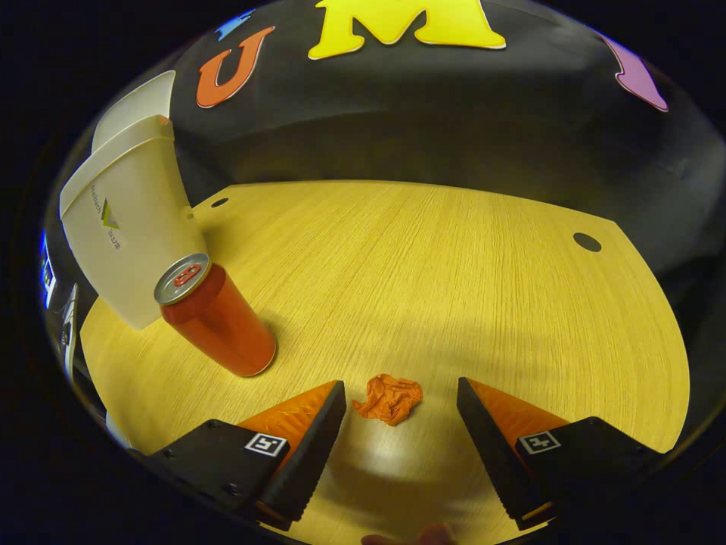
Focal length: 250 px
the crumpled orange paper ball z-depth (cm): 15
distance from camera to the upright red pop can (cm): 13
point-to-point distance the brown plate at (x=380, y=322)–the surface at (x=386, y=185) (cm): Not in frame.
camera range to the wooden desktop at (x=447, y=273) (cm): 25
